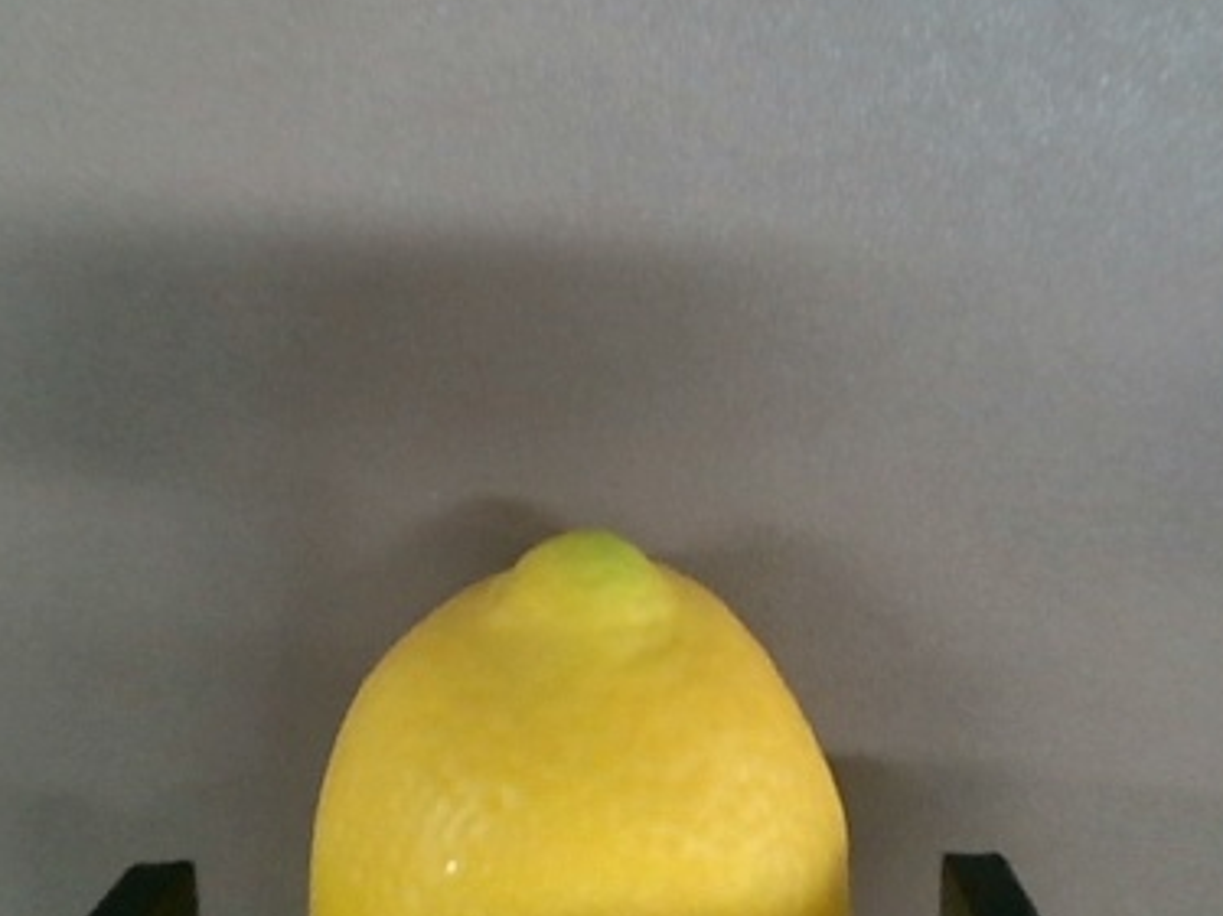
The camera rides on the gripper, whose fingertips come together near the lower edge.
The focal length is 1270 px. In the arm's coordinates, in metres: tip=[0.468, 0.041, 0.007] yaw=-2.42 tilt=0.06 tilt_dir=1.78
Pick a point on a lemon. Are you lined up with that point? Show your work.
Lemon: at (585, 888)
Where the gripper would land: (570, 881)
Error right in the picture ≈ 0.004 m
Error up in the picture ≈ 0.019 m
Picture right, in the arm's axes = (cos(yaw), sin(yaw)) = (cos(-2.42), sin(-2.42)) = (-0.751, -0.661)
Picture up, in the arm's axes = (-sin(yaw), cos(yaw)) = (0.661, -0.751)
Move = error right · picture right + error up · picture up = 0.004 · (-0.751, -0.661) + 0.019 · (0.661, -0.751) = (0.010, -0.017) m
Goal = tip + move = (0.468, 0.041) + (0.010, -0.017) = (0.478, 0.024) m
Distance to move = √(0.010² + (-0.017)²) = 0.01972 m
Lined up (within 0.02 m)? 0.01972 < 0.02, so yes
